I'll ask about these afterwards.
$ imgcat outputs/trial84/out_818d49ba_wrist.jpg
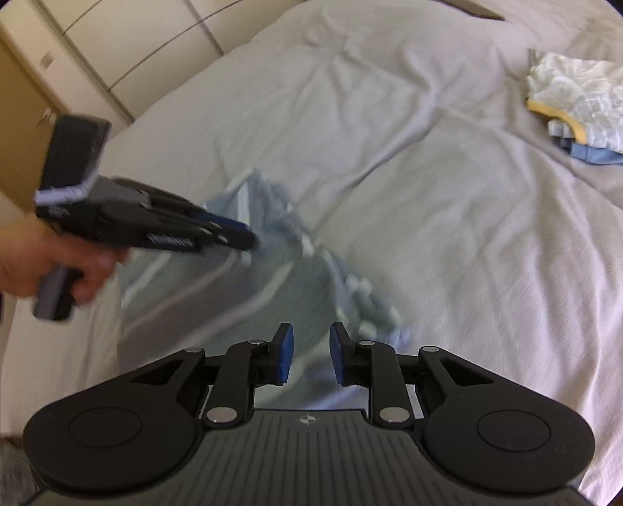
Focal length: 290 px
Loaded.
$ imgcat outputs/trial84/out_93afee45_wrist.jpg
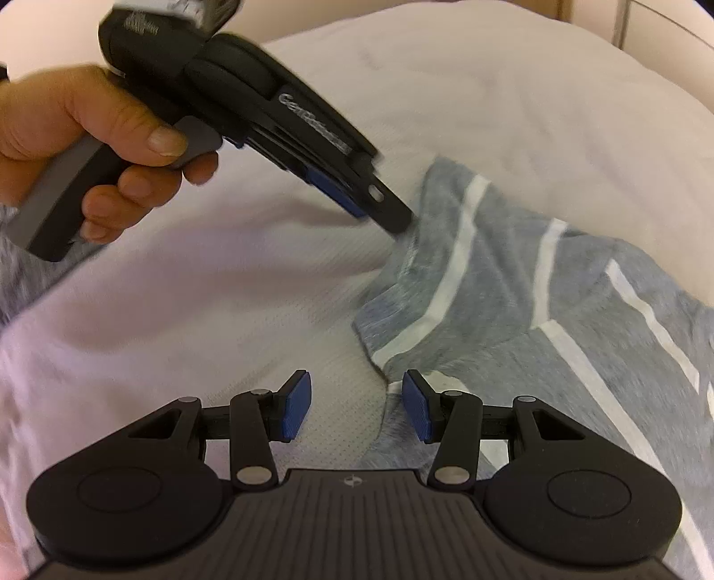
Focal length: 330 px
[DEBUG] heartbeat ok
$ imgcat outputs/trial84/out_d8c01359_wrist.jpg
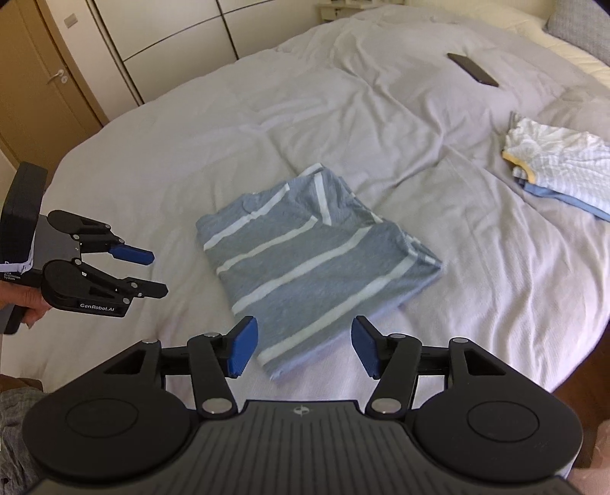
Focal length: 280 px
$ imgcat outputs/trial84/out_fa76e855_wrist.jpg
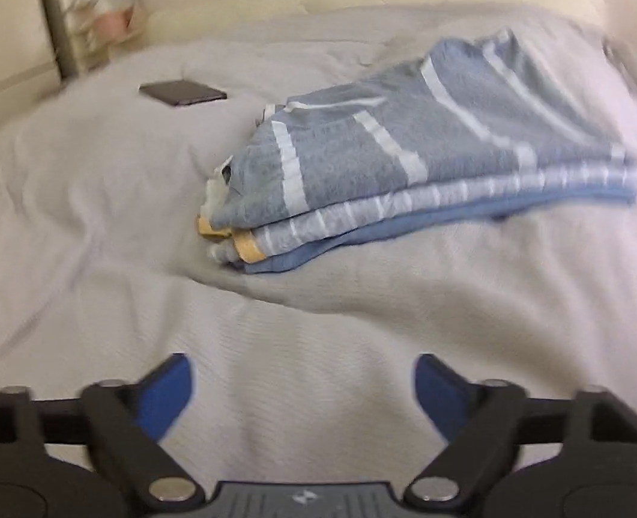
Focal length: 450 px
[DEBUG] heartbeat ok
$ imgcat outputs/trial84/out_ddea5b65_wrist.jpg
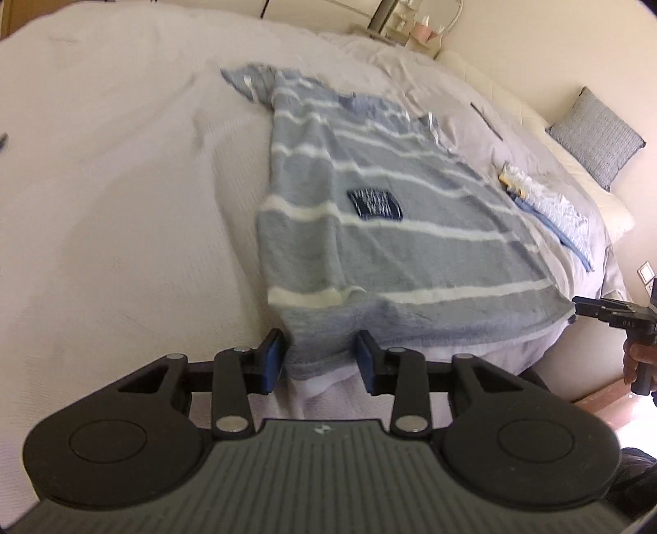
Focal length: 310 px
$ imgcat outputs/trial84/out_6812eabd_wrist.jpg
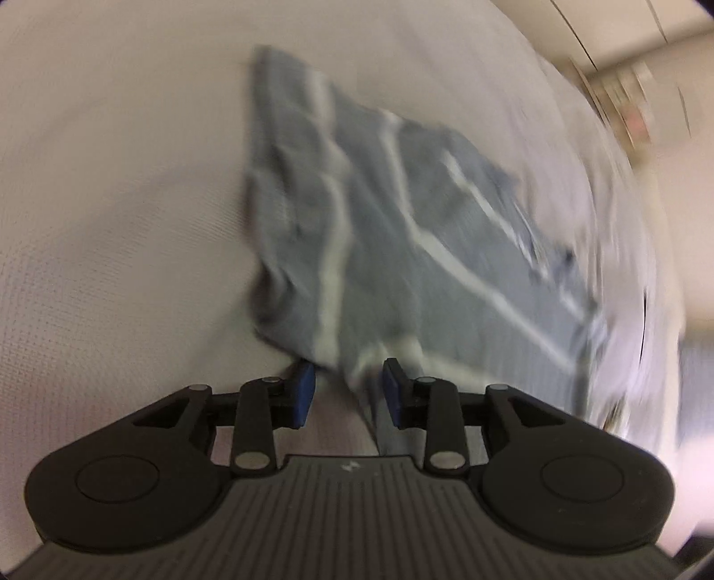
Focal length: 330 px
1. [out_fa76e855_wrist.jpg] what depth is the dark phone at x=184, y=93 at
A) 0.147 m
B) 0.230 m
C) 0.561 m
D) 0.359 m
C) 0.561 m
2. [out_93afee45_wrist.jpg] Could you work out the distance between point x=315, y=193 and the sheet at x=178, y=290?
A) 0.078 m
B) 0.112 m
B) 0.112 m
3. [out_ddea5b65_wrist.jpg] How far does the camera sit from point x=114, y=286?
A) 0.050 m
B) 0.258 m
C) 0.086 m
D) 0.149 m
D) 0.149 m
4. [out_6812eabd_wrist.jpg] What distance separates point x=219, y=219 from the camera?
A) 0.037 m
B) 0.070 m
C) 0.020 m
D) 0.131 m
D) 0.131 m
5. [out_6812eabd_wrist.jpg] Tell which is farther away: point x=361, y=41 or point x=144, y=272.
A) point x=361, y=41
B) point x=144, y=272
A) point x=361, y=41
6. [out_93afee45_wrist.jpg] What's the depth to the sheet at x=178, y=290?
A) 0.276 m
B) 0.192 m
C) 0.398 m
B) 0.192 m
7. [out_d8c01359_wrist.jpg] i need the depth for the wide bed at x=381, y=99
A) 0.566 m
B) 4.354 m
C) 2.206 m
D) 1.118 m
A) 0.566 m
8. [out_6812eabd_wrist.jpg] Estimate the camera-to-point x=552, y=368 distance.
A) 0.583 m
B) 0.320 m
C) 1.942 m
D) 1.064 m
B) 0.320 m
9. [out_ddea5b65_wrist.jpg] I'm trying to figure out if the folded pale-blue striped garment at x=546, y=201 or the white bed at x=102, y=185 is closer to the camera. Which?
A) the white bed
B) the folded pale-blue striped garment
A) the white bed
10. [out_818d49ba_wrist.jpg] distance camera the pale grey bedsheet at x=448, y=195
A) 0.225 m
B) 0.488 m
A) 0.225 m
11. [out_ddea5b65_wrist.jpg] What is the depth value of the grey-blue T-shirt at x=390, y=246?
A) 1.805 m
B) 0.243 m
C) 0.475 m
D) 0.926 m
B) 0.243 m
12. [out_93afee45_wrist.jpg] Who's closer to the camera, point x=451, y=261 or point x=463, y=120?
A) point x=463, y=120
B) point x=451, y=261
B) point x=451, y=261
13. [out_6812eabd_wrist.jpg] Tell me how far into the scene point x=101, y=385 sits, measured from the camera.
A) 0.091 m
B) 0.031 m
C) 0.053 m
A) 0.091 m
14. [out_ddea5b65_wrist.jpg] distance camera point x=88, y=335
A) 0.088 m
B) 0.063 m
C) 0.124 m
C) 0.124 m
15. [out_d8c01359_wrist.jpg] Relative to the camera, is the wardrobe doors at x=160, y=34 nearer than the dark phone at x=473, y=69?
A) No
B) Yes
A) No
